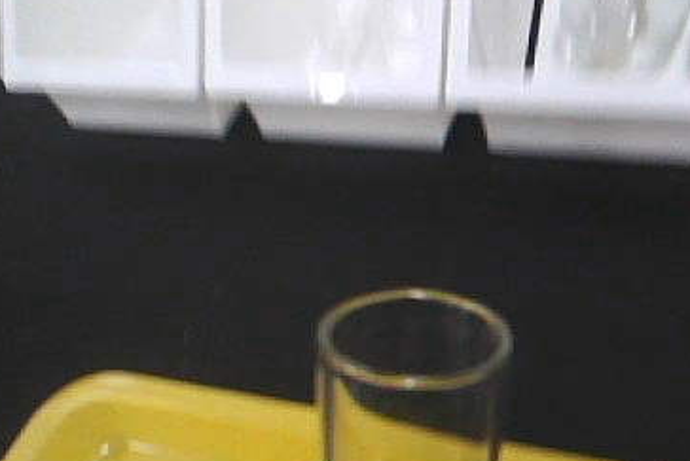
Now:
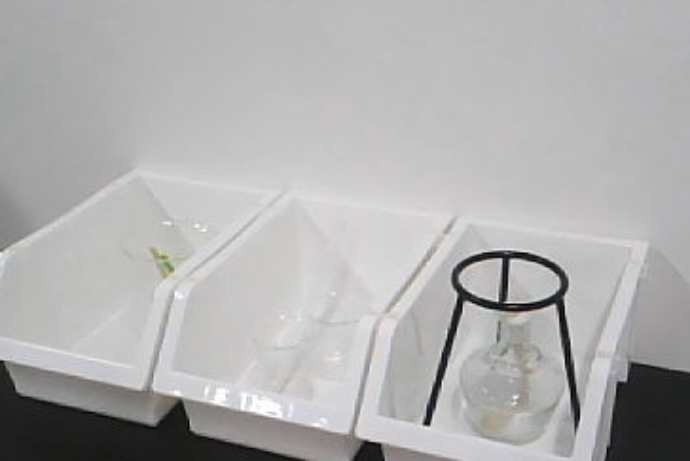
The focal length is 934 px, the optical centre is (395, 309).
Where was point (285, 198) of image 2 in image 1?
out of view
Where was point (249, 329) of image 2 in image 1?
[303, 7]
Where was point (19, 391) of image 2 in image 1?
[72, 125]
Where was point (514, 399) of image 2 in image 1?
[630, 28]
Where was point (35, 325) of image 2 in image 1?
[67, 43]
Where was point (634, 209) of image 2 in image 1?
out of view
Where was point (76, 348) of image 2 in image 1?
[120, 64]
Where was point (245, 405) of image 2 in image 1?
[315, 95]
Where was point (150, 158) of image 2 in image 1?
out of view
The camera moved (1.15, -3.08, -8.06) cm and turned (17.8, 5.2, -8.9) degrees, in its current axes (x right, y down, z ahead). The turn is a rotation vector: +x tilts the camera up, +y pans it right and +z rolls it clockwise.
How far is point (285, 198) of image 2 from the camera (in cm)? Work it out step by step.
In image 1: out of view, so can't triangulate
Depth by eye ≈ 82.6 cm
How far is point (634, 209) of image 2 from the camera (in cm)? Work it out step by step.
In image 1: out of view, so can't triangulate
Depth by eye ≈ 73.6 cm
